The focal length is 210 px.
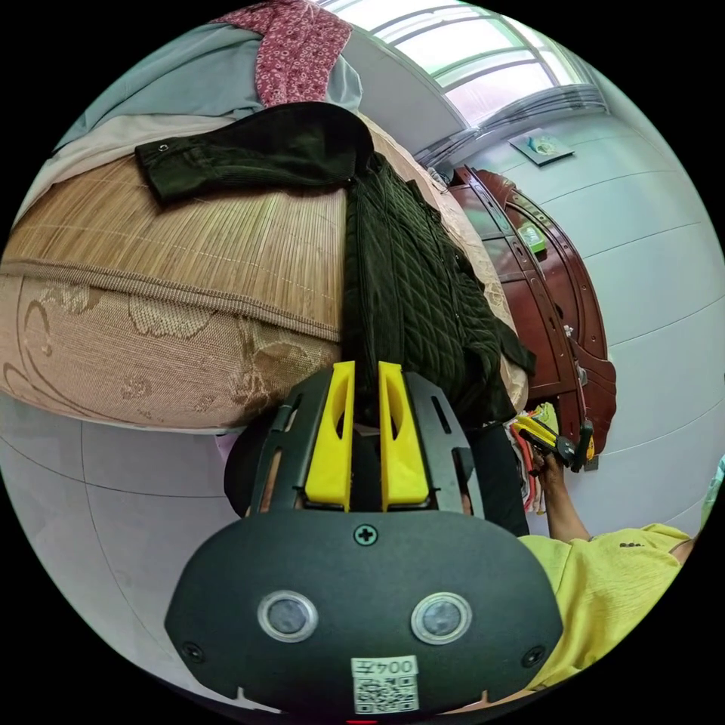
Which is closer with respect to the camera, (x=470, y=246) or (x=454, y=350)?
(x=454, y=350)

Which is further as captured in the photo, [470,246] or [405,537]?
[470,246]

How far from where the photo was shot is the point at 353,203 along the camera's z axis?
0.23 metres

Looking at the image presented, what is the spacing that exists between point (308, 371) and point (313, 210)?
0.18 metres

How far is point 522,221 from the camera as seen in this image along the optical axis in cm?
93.7

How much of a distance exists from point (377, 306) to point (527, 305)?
1.01m

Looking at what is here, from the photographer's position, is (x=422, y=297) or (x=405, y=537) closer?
(x=405, y=537)

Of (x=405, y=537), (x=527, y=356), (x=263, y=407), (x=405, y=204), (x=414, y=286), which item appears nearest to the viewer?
(x=405, y=537)

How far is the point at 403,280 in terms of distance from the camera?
0.26m

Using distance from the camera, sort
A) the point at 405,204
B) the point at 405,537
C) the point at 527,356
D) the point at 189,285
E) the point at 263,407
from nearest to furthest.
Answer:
the point at 405,537, the point at 189,285, the point at 263,407, the point at 405,204, the point at 527,356

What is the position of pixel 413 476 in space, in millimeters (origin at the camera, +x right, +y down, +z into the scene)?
(17, 36, 66)

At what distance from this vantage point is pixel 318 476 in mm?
65

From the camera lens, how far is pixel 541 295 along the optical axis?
2.566ft

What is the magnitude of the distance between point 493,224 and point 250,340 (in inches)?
58.09

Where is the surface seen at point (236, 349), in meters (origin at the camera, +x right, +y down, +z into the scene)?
(-0.082, -0.013, 0.121)

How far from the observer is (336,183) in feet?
0.77

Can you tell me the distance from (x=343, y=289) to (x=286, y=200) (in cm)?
12.2

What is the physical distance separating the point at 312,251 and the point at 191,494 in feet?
1.94

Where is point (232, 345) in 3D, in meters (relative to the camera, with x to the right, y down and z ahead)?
(-0.083, -0.015, 0.119)

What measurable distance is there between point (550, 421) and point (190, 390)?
2.927 ft

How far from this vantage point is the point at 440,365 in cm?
26.8

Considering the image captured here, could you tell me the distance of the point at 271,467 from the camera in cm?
6.7

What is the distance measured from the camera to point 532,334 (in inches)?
30.67
